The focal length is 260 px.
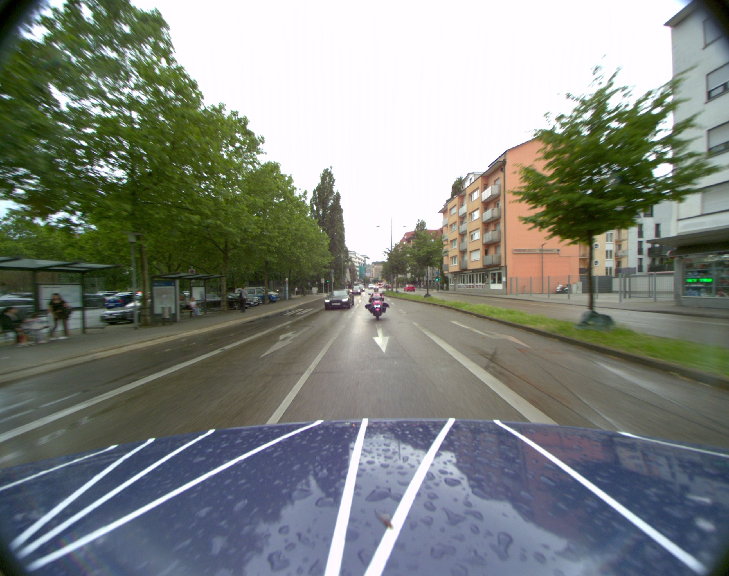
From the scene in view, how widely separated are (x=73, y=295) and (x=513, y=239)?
36816mm

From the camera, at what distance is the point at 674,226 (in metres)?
14.8

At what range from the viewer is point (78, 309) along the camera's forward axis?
10423mm

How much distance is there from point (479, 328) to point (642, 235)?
2147 inches

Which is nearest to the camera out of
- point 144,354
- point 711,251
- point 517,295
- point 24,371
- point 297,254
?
point 24,371

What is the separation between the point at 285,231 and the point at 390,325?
38.1ft

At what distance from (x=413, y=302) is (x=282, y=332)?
13.7m

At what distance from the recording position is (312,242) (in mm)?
27812

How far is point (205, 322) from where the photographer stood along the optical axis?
1418cm

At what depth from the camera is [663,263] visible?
1462 inches

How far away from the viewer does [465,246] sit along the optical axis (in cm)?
4051

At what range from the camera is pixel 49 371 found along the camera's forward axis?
574 cm

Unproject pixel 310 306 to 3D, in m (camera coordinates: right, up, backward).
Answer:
(-5.26, -1.44, -24.31)

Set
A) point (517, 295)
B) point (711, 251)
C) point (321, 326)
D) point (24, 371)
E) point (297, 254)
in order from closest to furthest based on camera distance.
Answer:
1. point (24, 371)
2. point (321, 326)
3. point (711, 251)
4. point (297, 254)
5. point (517, 295)

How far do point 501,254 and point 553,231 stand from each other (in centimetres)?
2789

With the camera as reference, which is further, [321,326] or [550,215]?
[321,326]

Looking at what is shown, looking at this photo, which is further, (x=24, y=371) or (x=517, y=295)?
(x=517, y=295)

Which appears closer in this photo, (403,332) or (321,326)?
(403,332)

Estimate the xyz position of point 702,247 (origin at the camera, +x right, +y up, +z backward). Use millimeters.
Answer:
(17735, 2287, -13478)

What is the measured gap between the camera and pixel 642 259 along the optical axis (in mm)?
42701

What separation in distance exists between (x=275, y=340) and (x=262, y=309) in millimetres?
12844

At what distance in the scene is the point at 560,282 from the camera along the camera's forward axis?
104 feet

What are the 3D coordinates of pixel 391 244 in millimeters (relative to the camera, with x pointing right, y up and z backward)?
(3892, 7122, -39065)
